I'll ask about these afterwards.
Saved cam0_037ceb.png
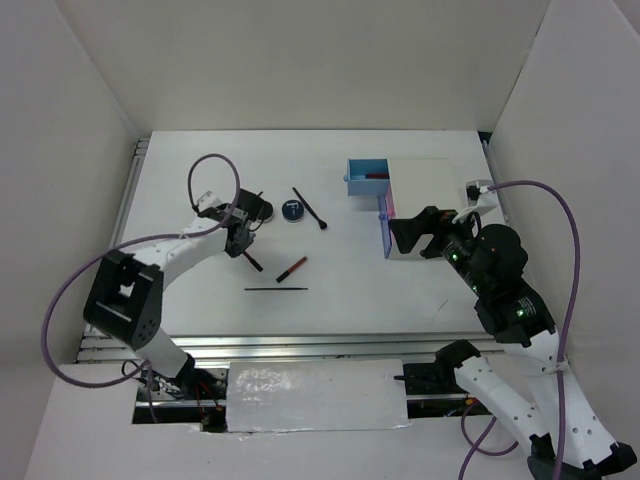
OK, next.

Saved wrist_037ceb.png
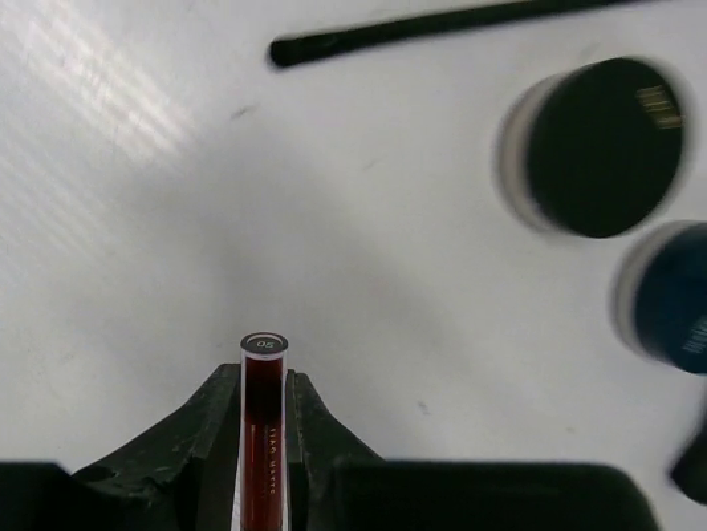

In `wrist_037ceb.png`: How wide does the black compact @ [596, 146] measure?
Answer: 0.064m
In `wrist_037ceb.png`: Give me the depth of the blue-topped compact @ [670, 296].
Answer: 0.208m
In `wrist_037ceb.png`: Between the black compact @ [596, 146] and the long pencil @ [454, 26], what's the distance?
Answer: 0.067m
